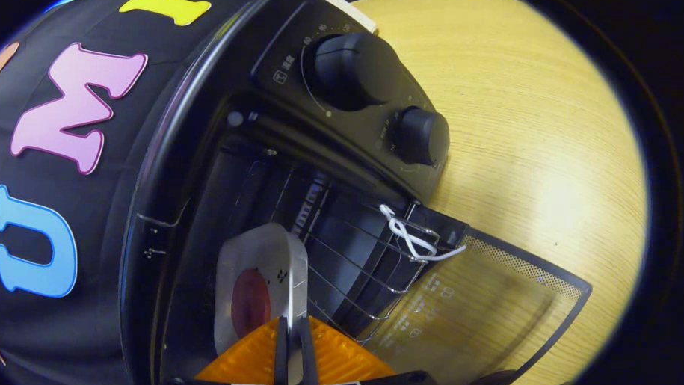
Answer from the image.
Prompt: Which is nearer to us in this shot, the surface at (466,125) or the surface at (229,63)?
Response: surface at (229,63)

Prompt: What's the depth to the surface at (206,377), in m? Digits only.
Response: 0.056

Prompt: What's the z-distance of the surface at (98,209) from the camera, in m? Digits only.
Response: 0.389

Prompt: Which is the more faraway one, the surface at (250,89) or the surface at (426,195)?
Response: surface at (426,195)

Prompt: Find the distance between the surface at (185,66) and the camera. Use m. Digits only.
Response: 0.477

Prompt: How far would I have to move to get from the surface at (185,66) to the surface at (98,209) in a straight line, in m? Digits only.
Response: 0.500

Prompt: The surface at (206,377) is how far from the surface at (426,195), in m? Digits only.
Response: 0.188

